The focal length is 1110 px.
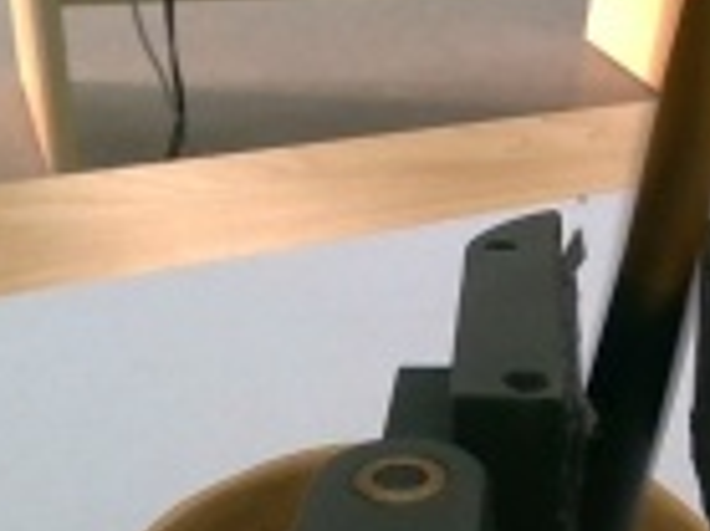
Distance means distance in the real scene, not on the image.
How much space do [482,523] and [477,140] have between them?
373 mm

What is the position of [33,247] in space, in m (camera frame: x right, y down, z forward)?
(-0.096, -0.005, 0.356)

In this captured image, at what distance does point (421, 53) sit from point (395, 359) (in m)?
2.002

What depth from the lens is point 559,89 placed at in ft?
6.906

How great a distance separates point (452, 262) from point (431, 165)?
0.098m

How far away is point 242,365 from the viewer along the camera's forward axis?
0.279 meters

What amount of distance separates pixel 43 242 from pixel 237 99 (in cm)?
168.6

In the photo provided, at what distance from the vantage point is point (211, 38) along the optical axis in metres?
2.249

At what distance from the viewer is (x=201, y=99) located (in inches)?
79.11

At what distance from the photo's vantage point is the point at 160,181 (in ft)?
1.290

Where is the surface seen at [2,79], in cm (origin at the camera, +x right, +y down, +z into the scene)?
(-61.6, -33.1, 208.9)

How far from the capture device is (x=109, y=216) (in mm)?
372

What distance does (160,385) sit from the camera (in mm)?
272

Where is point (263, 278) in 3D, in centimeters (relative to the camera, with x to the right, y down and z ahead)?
(-2.4, 0.4, 31.2)

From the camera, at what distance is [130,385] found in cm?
27.2

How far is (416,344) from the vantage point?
28.7 centimetres
